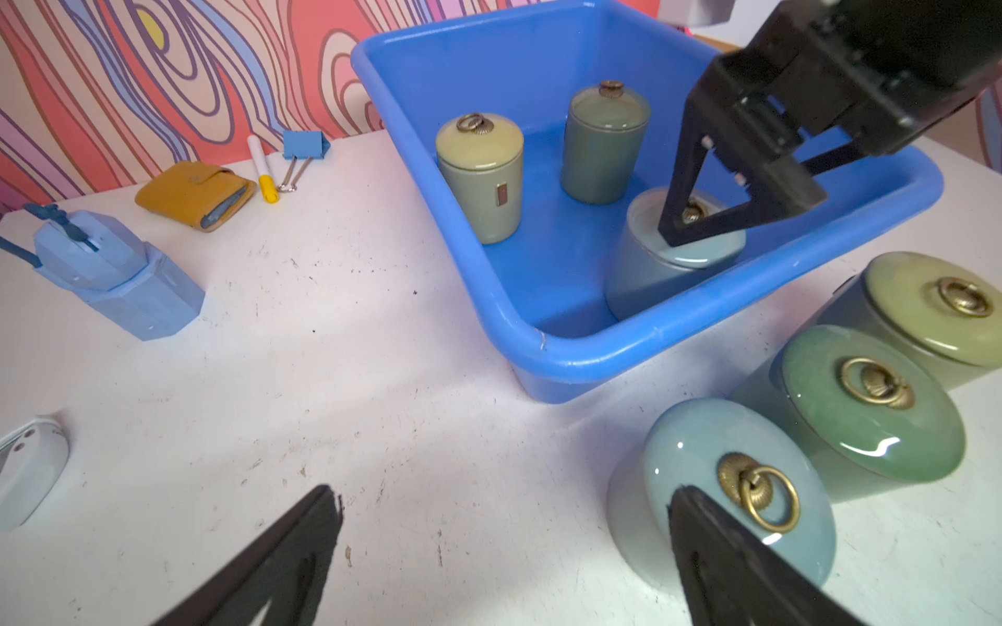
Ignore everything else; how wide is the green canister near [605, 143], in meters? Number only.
0.078
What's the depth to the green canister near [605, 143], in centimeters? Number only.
34.0
